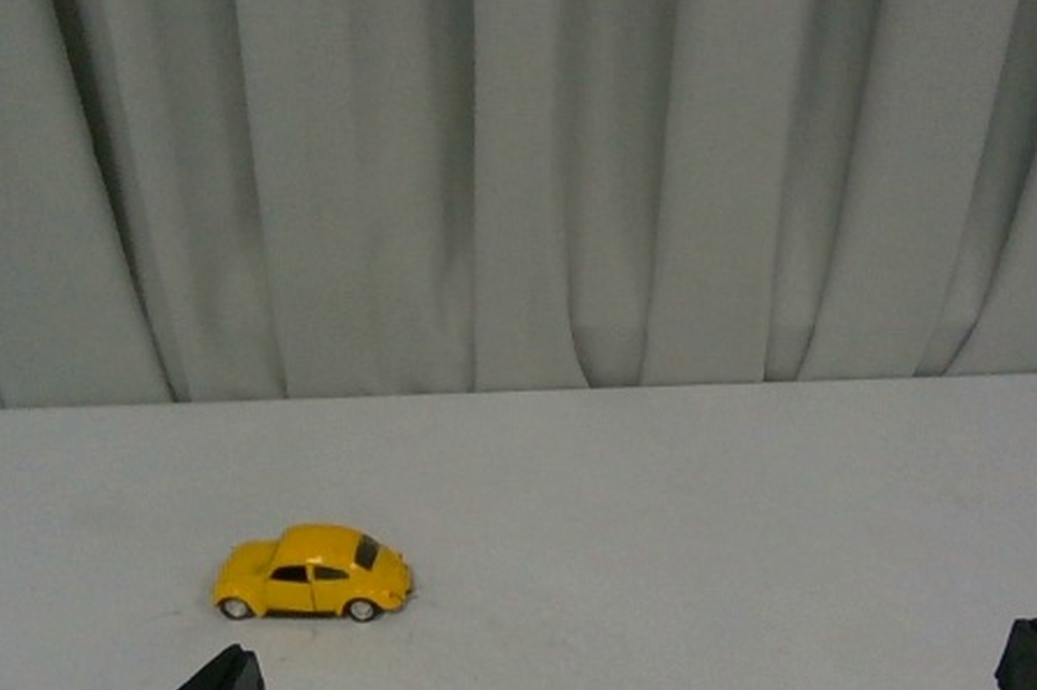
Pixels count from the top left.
wondering how long the yellow toy car is
A rough figure will do. 10 centimeters
What gripper opening do I need for the yellow toy car? A rough figure will do. 5 centimeters
